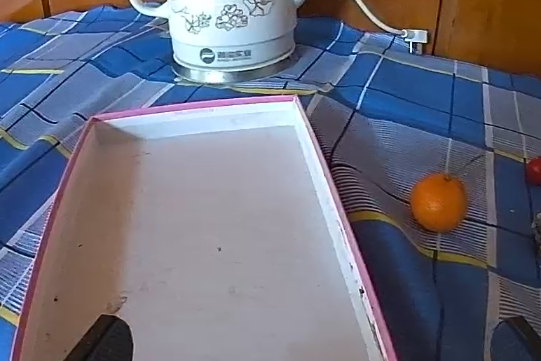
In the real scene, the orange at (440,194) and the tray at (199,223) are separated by 16.2 cm, point to point.
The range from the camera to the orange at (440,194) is 27.8 cm.
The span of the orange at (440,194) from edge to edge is 3.9 cm.
